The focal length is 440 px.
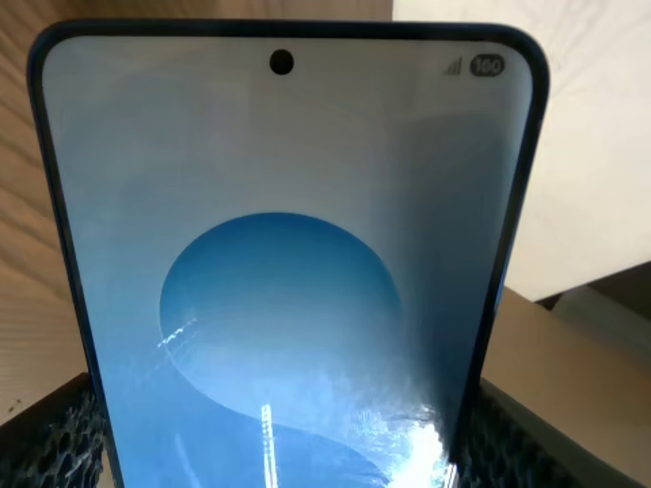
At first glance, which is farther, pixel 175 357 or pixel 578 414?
pixel 578 414

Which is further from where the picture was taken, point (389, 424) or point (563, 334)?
point (563, 334)

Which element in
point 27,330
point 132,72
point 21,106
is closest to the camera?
point 132,72

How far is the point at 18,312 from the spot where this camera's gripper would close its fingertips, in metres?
0.20

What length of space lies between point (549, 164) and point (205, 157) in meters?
0.48

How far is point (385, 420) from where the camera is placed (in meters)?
0.09

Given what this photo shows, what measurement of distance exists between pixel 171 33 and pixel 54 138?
1.04 inches

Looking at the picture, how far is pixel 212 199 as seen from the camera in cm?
7.5

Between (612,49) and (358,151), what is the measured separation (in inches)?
12.75

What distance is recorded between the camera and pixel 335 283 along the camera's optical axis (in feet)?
0.27

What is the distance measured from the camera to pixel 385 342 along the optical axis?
8.6cm

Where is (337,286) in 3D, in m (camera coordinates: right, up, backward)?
(0.002, -0.008, -0.082)

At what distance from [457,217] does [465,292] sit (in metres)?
0.01

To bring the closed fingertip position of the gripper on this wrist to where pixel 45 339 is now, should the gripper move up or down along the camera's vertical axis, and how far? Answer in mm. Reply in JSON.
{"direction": "down", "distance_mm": 23}

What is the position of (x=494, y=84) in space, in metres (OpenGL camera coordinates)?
(0.025, 0.024, -0.069)

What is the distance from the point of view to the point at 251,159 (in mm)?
73

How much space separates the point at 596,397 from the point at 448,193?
0.96m

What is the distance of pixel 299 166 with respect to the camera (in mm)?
74

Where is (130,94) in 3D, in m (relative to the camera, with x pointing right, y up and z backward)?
(-0.031, 0.024, -0.067)

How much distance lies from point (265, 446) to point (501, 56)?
86 mm

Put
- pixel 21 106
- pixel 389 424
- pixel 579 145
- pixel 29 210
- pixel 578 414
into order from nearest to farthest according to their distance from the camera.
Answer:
pixel 389 424 < pixel 21 106 < pixel 29 210 < pixel 579 145 < pixel 578 414

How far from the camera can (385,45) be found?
2.63 inches

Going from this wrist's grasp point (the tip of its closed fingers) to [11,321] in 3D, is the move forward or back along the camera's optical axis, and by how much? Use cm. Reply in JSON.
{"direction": "forward", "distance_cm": 12.1}

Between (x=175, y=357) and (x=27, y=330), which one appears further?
(x=27, y=330)

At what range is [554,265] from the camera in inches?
28.35

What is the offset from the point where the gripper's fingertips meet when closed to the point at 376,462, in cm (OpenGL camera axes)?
(2.0, -1.4, -0.2)

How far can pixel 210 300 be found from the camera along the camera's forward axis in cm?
8.2
